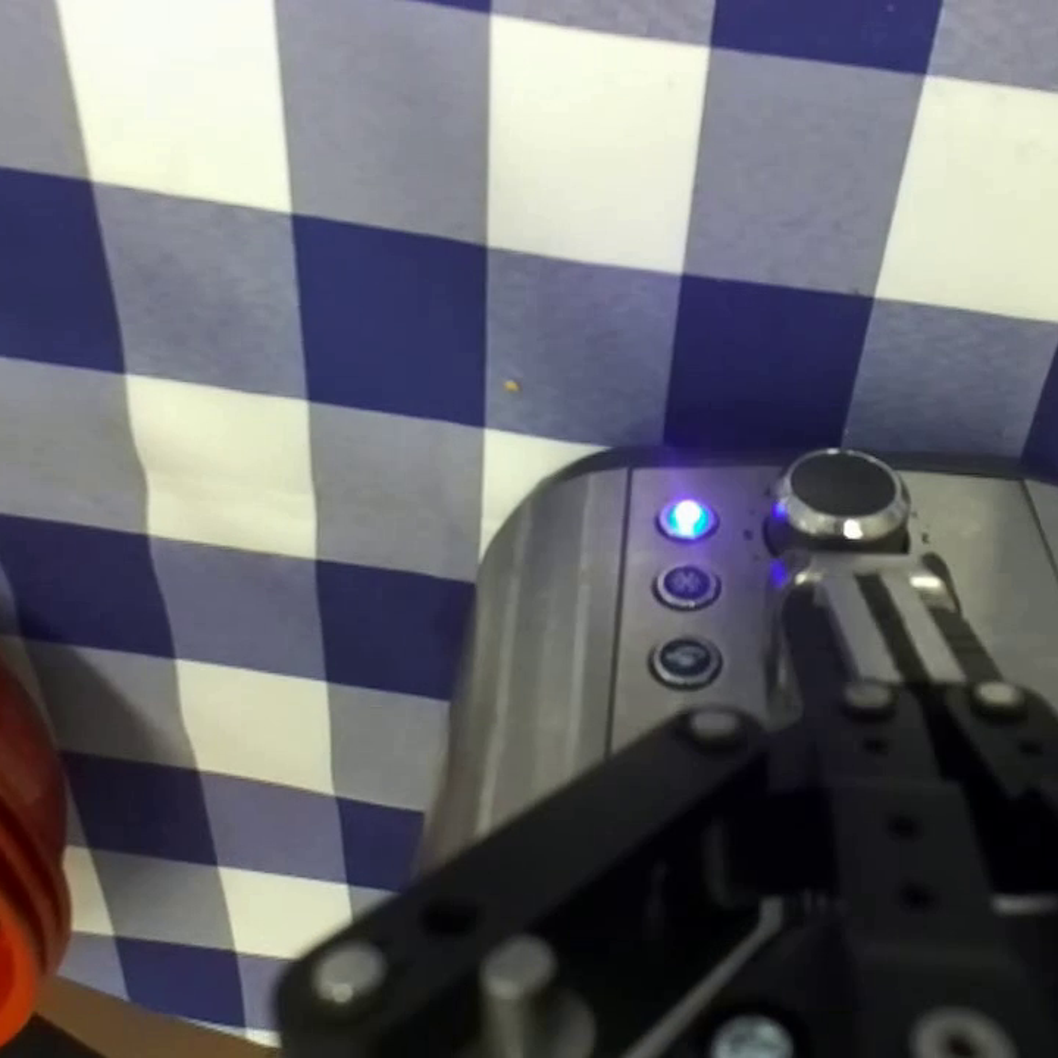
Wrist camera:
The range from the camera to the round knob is 19.0 cm.
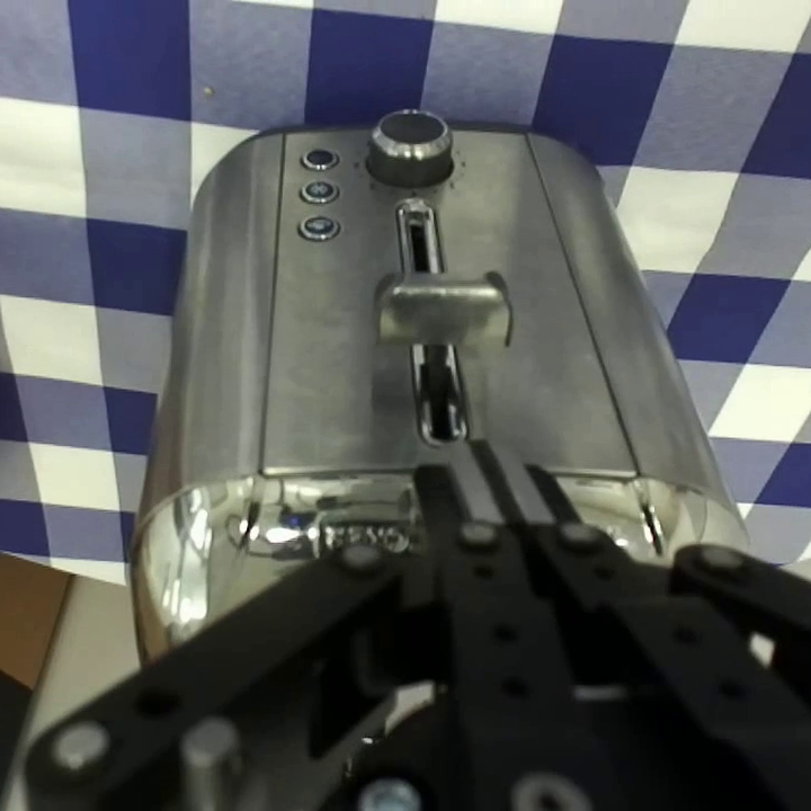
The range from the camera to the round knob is 24.3 cm.
